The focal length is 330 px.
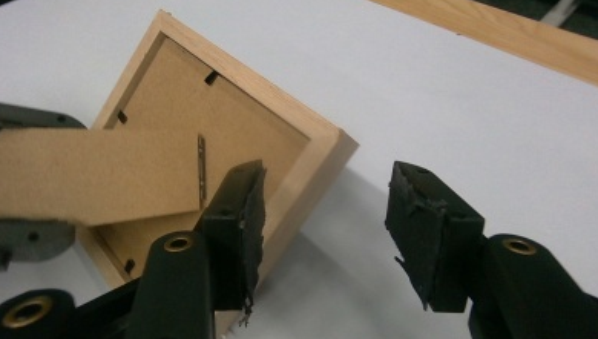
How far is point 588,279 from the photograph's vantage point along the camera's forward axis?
0.17 metres

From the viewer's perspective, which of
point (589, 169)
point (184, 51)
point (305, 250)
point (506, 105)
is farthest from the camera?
point (506, 105)

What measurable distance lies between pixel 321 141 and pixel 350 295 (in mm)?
90

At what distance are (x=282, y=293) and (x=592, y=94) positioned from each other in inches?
10.20

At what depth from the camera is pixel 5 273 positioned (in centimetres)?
18.1

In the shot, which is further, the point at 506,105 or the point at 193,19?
the point at 193,19

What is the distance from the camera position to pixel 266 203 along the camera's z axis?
13.0 cm

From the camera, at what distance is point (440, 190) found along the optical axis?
0.08m

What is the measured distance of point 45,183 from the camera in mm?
122

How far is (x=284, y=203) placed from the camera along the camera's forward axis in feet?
0.40

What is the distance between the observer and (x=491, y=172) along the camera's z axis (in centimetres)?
20.8

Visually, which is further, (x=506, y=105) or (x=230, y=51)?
(x=230, y=51)

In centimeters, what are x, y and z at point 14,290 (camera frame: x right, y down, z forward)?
(-15.4, 6.6, 17.6)

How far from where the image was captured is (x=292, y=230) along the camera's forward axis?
0.14 metres

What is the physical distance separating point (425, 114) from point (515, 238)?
181 mm

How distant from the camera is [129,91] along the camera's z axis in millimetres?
169

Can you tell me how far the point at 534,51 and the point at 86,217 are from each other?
36.7 cm

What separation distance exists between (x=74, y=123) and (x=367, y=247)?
0.15m

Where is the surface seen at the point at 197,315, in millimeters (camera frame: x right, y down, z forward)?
(-16, 23, 51)

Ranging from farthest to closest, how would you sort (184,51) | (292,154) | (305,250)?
1. (305,250)
2. (184,51)
3. (292,154)

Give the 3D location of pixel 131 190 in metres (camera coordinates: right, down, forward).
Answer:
(-0.067, 0.009, 0.132)

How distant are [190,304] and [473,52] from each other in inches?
11.67

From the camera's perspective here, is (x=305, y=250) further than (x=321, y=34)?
No
